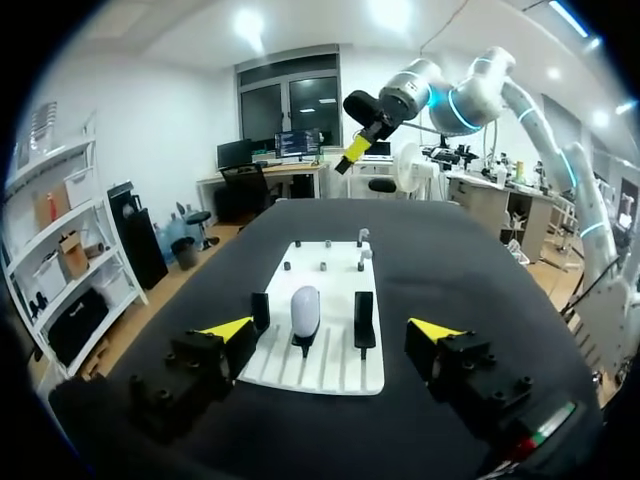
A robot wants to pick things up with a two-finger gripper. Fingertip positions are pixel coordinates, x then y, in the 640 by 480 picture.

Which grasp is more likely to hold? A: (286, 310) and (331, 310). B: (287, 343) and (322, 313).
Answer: A

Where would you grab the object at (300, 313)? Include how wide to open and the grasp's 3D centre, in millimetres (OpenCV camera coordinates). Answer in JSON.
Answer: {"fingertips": [[284, 322], [328, 323]], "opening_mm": 47, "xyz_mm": [-24, 81, 204]}

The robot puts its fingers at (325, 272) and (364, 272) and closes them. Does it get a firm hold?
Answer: No

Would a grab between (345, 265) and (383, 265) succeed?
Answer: Yes

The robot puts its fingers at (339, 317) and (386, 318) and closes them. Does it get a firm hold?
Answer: Yes

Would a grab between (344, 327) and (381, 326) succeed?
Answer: Yes

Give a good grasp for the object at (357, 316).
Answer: [[343, 330], [381, 330]]

